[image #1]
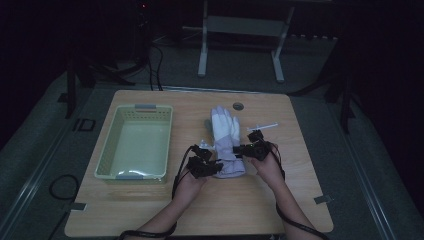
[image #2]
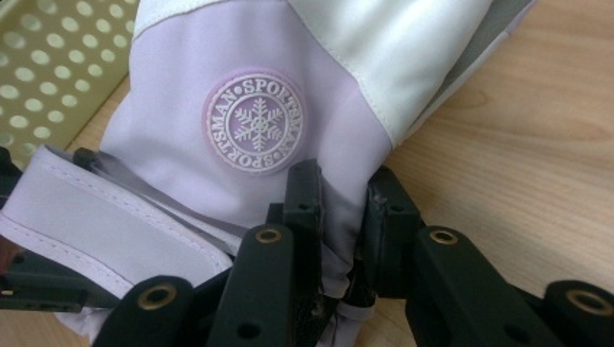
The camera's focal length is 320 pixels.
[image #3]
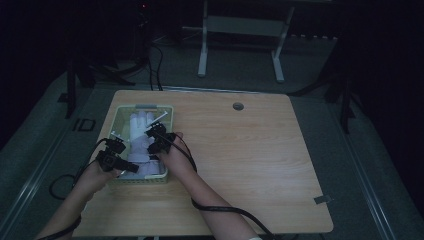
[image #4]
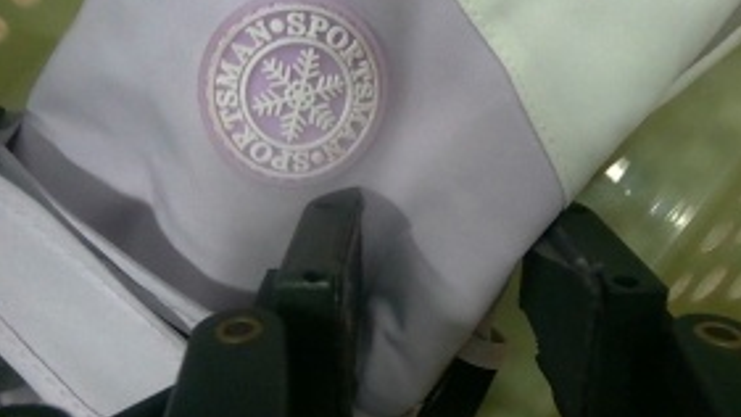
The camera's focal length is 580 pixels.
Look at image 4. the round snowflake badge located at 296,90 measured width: 2.7cm
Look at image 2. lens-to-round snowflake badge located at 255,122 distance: 8.8cm
